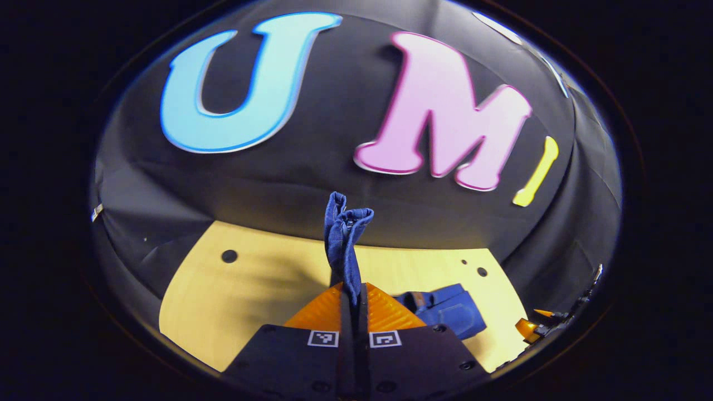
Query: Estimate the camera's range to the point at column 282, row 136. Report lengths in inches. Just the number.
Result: 9.3
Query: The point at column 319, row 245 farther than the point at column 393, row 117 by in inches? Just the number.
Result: 10.8
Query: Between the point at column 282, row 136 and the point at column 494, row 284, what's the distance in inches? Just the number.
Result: 32.5
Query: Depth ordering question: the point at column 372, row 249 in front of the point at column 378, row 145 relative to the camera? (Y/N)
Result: N
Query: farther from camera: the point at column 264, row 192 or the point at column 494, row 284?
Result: point at column 494, row 284
